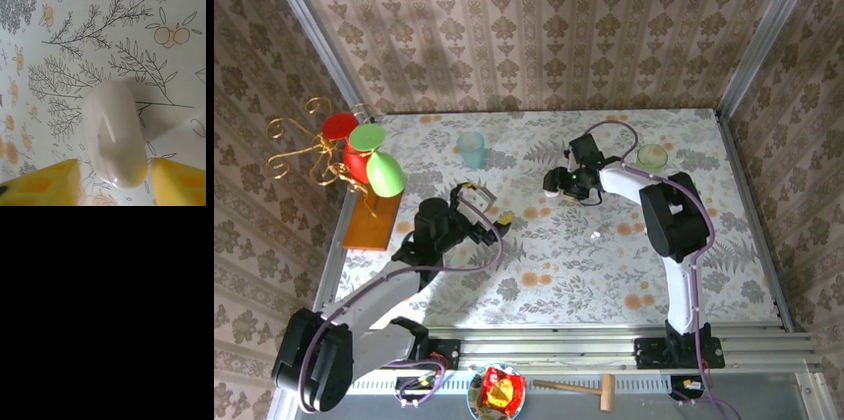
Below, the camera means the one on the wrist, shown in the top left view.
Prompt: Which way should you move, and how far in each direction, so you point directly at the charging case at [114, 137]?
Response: left: 0.1 centimeters and up: 2.1 centimeters

